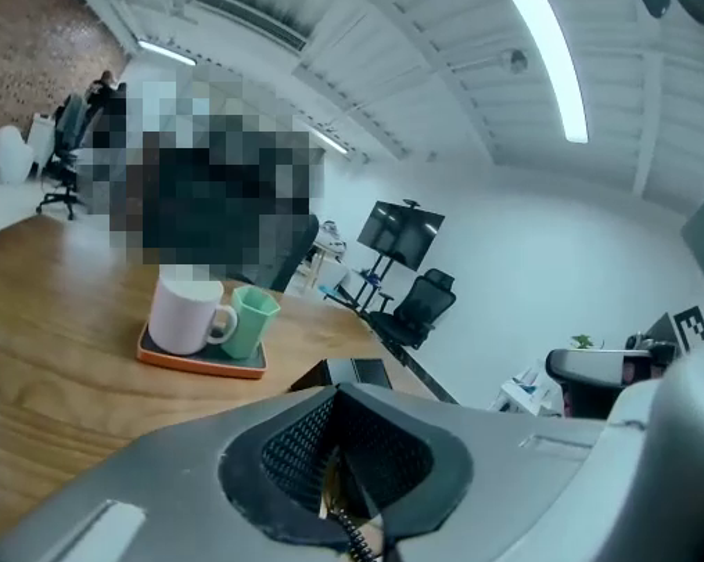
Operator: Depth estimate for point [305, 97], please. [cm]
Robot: Roughly 269 cm from the viewpoint.
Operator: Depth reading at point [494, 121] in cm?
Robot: It's about 159 cm away.
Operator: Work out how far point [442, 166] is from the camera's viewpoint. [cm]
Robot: Somewhere near 258 cm.
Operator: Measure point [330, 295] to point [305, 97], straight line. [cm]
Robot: That's roughly 329 cm.
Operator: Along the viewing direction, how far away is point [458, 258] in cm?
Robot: Close to 215 cm.
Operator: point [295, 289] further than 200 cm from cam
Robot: yes
